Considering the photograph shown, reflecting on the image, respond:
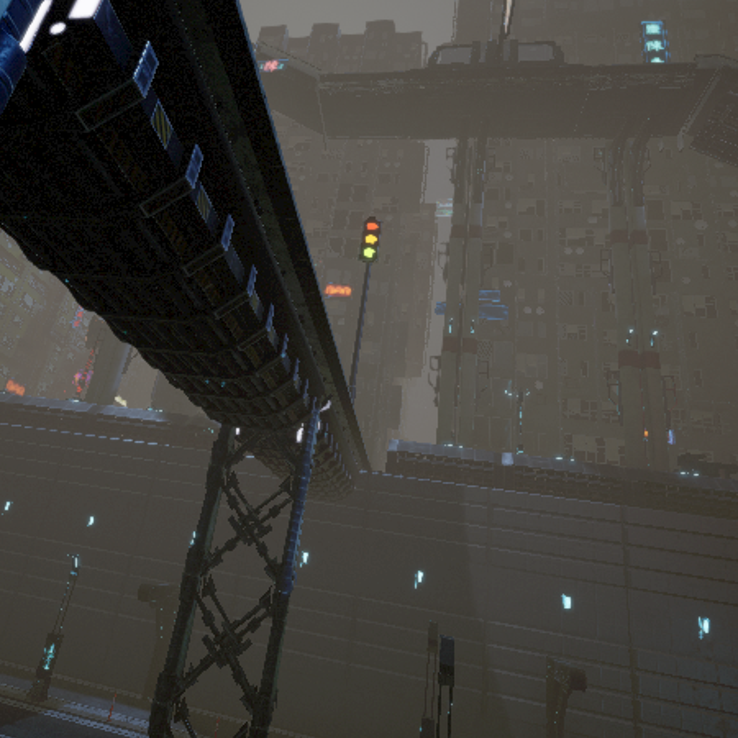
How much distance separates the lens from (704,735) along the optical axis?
23.5 metres

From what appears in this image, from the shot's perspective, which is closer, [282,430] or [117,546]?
[282,430]

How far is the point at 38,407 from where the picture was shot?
3094 centimetres

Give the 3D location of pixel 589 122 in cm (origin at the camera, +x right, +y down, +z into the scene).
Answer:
(1506, -1725, 3789)

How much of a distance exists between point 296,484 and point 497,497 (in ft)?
50.3

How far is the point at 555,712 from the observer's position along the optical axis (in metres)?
23.3

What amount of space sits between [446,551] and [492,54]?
32359 millimetres

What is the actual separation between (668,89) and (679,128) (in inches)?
192

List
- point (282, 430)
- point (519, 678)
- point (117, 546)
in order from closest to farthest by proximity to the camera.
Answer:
1. point (282, 430)
2. point (519, 678)
3. point (117, 546)

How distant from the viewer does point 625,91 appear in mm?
35426

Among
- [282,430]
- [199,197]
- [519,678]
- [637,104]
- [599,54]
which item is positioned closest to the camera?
[199,197]

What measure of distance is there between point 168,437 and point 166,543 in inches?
238

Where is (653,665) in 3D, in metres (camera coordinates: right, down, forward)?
(11.87, 12.53, 24.41)

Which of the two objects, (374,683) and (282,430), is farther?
(374,683)

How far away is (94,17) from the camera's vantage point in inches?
166

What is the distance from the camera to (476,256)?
37.6 metres

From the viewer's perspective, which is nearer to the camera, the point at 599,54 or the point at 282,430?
the point at 282,430

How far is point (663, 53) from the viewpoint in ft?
122

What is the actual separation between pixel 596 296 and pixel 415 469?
24.1 metres

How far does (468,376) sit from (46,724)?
88.8 feet

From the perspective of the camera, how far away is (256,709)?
42.0 ft

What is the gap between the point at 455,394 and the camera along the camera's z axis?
34.5 metres

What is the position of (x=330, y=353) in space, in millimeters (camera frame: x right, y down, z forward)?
(-1115, -441, 14140)
